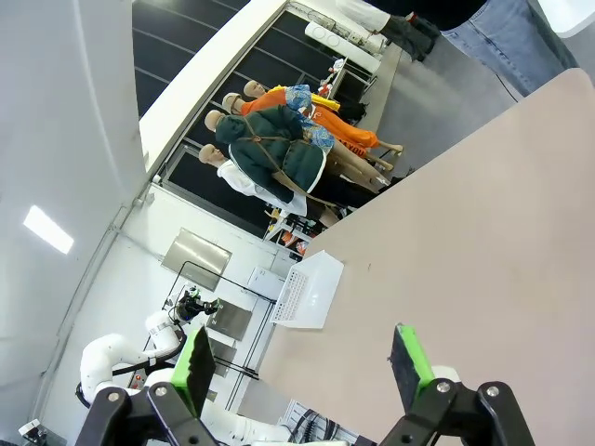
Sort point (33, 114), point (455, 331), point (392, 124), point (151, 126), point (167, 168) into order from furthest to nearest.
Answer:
1. point (167, 168)
2. point (151, 126)
3. point (392, 124)
4. point (33, 114)
5. point (455, 331)

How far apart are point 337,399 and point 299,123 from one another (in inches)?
82.63

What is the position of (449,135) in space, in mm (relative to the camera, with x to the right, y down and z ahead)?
(1164, -784, 2367)

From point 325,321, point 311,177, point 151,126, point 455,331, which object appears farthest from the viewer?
point 151,126

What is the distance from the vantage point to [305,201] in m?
2.62

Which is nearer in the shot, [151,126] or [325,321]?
[325,321]

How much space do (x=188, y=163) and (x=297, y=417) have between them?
14.088 feet

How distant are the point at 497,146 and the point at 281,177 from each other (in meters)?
1.89

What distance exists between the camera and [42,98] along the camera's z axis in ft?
4.71

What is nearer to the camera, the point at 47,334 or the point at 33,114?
the point at 33,114

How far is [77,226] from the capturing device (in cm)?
282.3

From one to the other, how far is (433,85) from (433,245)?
10.295 feet

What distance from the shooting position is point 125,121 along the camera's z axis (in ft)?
8.80

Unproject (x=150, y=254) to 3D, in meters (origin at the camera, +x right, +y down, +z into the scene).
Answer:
(-1.947, 0.237, 4.094)

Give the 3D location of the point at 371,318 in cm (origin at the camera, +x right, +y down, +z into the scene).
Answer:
(14.7, 16.9, 66.7)

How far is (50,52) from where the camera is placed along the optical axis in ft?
4.16

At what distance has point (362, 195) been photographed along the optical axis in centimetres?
237.7

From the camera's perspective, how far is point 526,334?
0.31 m

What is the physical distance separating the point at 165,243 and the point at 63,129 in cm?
250.2

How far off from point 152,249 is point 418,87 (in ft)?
12.61

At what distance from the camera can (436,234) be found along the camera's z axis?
0.59m

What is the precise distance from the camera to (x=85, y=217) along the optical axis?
115.12 inches

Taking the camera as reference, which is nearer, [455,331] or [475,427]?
[475,427]
